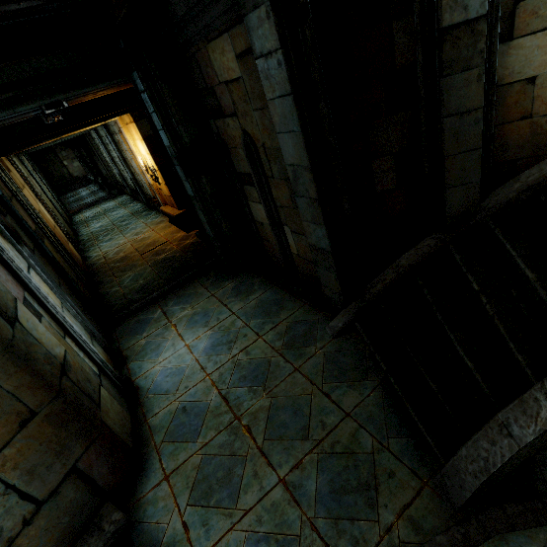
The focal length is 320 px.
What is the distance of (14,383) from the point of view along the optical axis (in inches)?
105

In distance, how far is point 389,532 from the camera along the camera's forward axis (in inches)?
97.8

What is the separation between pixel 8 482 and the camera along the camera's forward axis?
260 cm

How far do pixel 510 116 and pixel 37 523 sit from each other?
5.88m

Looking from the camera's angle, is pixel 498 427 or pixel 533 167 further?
pixel 533 167

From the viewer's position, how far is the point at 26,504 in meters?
2.70

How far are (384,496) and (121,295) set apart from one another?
23.0ft

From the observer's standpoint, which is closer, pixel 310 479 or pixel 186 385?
pixel 310 479

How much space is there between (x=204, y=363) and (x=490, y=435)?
3.66 meters

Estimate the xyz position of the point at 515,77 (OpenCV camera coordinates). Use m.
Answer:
(2.40, -1.94, 3.02)

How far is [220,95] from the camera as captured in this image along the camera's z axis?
452 centimetres

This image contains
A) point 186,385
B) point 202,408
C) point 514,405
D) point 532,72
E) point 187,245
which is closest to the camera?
point 514,405

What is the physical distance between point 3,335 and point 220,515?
8.15ft

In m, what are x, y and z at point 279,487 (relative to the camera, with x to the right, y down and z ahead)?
(0.07, 2.06, 3.04)

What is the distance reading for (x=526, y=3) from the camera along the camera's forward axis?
2.71 meters

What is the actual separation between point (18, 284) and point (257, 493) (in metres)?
3.21

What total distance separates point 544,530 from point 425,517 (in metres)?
0.81

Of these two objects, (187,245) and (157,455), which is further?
(187,245)

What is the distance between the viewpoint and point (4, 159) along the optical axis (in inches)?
330

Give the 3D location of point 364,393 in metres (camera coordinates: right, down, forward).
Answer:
(1.05, 1.37, 3.55)

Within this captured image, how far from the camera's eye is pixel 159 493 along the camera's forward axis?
11.1 feet

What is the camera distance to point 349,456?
10.0 ft

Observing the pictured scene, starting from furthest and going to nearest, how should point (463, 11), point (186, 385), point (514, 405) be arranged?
1. point (186, 385)
2. point (463, 11)
3. point (514, 405)
